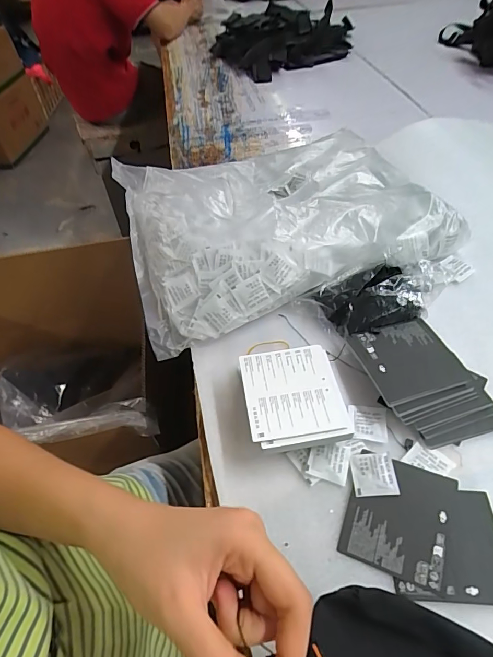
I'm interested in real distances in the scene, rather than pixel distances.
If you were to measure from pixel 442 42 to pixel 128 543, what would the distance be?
1877 millimetres

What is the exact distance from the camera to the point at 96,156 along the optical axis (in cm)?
168.7

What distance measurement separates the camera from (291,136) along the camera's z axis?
0.917 metres

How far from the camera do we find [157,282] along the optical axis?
1.746ft

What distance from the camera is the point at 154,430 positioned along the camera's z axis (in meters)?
0.617

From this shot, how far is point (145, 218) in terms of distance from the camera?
23.27 inches

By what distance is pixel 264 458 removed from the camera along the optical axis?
40.4 cm

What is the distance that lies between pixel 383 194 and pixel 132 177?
0.404 metres

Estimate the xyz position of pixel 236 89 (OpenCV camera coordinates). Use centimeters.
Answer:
(-3.0, -70.5, 115.9)

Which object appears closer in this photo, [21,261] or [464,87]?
[21,261]

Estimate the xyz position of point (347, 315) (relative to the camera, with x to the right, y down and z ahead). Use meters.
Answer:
(0.126, -0.016, 0.491)

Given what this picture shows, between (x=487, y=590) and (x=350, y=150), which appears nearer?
(x=487, y=590)

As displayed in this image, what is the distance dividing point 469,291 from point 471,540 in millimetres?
337

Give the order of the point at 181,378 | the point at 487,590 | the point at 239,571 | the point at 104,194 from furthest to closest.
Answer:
the point at 104,194, the point at 181,378, the point at 487,590, the point at 239,571

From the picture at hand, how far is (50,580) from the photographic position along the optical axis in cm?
27.0

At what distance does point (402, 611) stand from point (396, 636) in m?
0.015

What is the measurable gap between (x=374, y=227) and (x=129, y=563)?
0.481m

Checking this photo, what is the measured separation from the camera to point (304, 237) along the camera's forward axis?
1.658ft

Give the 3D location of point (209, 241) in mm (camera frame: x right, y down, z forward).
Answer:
(-48, -114, 512)

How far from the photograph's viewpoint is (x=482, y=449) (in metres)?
0.401

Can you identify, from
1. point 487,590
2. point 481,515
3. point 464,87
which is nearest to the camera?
point 487,590

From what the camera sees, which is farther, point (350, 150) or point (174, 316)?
point (350, 150)

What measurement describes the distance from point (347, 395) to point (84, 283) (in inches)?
31.67
